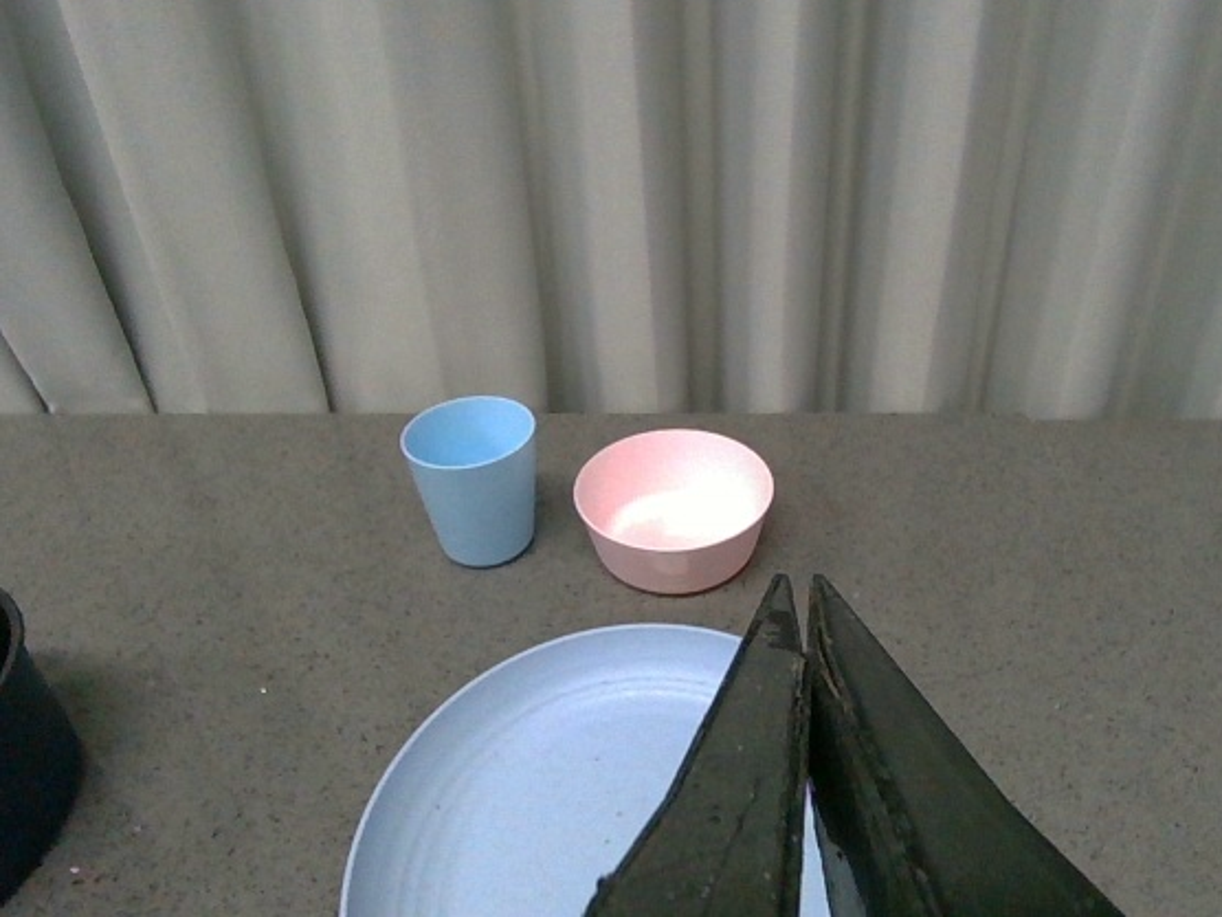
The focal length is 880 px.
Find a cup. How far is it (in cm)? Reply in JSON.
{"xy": [473, 480], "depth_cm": 48.7}
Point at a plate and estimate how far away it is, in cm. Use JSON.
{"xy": [530, 788], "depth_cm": 38.9}
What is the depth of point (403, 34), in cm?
54.3
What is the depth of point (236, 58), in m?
0.573
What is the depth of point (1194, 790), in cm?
39.6
